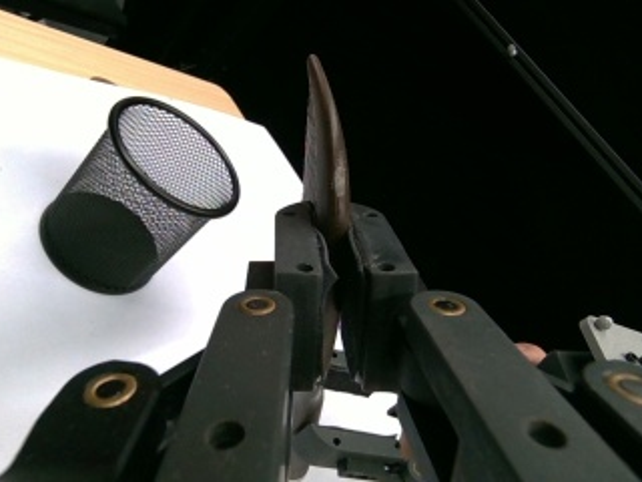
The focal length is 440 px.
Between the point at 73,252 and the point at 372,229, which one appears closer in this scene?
the point at 372,229

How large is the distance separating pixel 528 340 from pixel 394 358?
1111 mm

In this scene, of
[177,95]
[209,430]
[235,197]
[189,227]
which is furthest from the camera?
[177,95]

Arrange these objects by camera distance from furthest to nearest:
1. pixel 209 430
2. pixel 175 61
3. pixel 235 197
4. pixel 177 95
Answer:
pixel 175 61 > pixel 177 95 > pixel 235 197 > pixel 209 430

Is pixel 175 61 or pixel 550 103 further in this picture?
pixel 175 61

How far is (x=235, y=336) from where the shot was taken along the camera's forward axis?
66 millimetres

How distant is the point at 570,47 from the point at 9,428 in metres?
1.162

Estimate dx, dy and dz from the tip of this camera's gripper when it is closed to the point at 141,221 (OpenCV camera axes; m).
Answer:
(-0.105, -0.013, 0.129)

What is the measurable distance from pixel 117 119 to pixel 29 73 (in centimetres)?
18.2

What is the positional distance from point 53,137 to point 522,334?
3.490ft

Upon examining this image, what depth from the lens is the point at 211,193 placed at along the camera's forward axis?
0.970ft

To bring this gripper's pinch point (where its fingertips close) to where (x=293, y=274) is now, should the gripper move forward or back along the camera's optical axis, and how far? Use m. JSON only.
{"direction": "back", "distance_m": 0.030}

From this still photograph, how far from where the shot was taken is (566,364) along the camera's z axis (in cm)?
19.2

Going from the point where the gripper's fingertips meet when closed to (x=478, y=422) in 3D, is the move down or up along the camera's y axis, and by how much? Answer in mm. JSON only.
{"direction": "down", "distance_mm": 20}

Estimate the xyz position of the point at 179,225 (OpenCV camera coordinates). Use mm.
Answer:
(-82, -9, 247)

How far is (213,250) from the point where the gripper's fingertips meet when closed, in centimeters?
29.7

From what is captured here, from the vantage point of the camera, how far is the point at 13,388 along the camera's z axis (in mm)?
207

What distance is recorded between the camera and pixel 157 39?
4.487 ft

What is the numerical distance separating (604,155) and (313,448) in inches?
39.58

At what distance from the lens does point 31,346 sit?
0.225 m

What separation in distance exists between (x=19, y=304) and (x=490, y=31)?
1.134 metres

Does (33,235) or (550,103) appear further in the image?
(550,103)

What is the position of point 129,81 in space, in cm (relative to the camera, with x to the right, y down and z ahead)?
(-21.8, -18.1, 48.0)

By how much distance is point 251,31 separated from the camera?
137.0 cm

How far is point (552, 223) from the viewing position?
1.025 metres

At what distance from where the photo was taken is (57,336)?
0.784 feet

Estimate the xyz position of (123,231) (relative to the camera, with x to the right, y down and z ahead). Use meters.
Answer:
(-0.115, -0.005, 0.245)
